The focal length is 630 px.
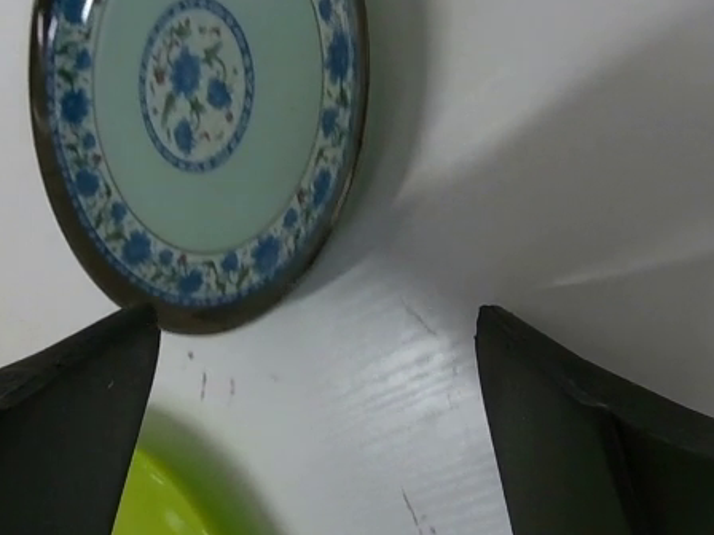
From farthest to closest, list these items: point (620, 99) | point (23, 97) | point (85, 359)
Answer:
point (23, 97) → point (620, 99) → point (85, 359)

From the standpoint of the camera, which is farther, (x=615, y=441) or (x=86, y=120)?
(x=86, y=120)

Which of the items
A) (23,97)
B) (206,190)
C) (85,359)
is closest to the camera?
(85,359)

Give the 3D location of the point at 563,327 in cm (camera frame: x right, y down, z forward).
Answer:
(4.6, 1.3, 14.2)

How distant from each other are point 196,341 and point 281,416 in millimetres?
43

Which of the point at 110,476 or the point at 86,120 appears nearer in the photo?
the point at 110,476

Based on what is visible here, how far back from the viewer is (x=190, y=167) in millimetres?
202

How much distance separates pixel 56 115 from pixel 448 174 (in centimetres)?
15.6

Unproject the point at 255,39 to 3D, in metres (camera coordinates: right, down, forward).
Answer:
(-0.030, -0.067, 0.179)

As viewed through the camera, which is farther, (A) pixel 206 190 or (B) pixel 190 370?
(B) pixel 190 370

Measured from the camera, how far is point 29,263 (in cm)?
27.6

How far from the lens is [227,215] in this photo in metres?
0.20

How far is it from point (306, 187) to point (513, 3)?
0.07 metres

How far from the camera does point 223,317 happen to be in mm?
186

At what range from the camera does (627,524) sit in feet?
0.24

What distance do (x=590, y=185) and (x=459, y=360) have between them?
53 mm

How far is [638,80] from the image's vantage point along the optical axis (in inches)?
4.93

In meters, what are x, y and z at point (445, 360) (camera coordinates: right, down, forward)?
(0.022, 0.024, 0.161)

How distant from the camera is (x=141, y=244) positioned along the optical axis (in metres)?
0.22

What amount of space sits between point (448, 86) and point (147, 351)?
9.4 centimetres

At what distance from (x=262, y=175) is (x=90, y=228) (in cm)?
7.9

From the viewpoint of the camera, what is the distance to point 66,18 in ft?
0.71

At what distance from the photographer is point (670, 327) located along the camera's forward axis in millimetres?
129
